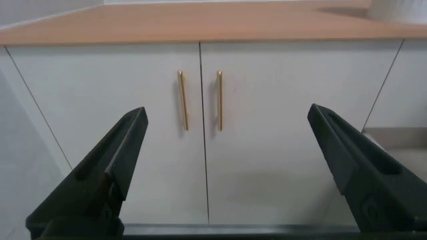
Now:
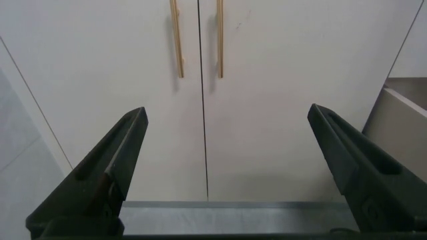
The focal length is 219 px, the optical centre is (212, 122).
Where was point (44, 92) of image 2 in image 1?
[66, 138]
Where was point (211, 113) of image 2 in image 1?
[212, 154]
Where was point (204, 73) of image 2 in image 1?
[206, 124]
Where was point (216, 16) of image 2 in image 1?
[216, 82]
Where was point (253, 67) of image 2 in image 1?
[248, 120]
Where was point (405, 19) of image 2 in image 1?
[377, 84]
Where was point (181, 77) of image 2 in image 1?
[186, 129]
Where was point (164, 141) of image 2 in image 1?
[170, 176]
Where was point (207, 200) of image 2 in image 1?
[208, 223]
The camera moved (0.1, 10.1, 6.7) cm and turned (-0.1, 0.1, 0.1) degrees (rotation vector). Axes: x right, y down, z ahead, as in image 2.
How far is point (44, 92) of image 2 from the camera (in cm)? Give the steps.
Same point in image 1: (66, 138)
Lens distortion: small
Without the rotation = (66, 138) rotated by (0.1, -0.1, -0.1) degrees = (65, 138)
Shift in y = 138 - 92 = 46 px
Pixels from centre = 138 - 122 = 16 px
Depth = (focal length * move down - pixels from centre * move ahead) / shift = (219 * 10.1 - 16 * 6.7) / 46 = (2211.9 - 107.2) / 46 = 2104.7 / 46 = 45.8 cm
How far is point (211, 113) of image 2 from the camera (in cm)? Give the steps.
Same point in image 1: (212, 154)
Lens distortion: small
Without the rotation = (212, 154) rotated by (0.1, -0.1, -0.1) degrees = (212, 154)
Shift in y = 154 - 113 = 41 px
Pixels from centre = 154 - 122 = 32 px
Depth = (focal length * move down - pixels from centre * move ahead) / shift = (219 * 10.1 - 32 * 6.7) / 41 = (2211.9 - 214.4) / 41 = 1997.5 / 41 = 48.7 cm
